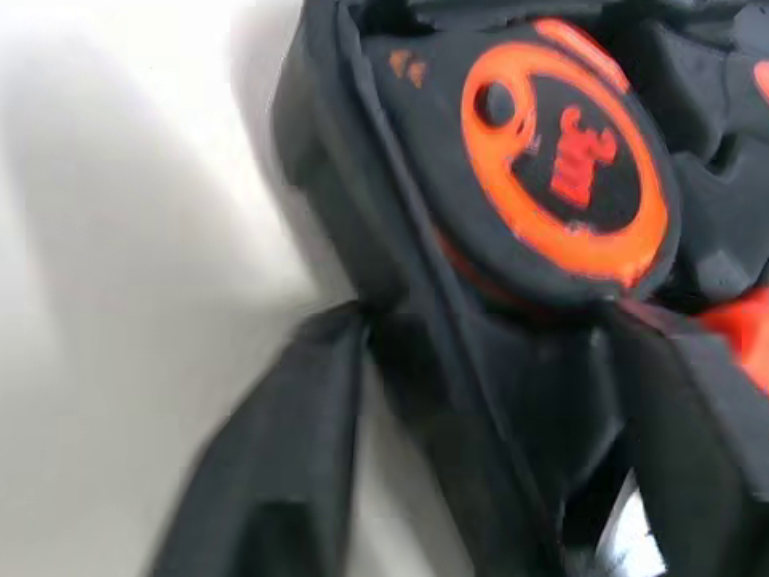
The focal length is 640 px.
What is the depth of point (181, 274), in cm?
10.2
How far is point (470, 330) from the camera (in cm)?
9.0
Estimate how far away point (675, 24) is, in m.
0.144
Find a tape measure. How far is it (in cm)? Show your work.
Pixel: (536, 152)
Endpoints: (482, 32), (600, 299)
Span in pixels = √((600 − 482)² + (299 − 32)²) = 292 px
True span ≈ 5.1 cm
Depth = focal length × true span ÷ span in pixels = 640 × 5.1 ÷ 292 = 11.2 cm
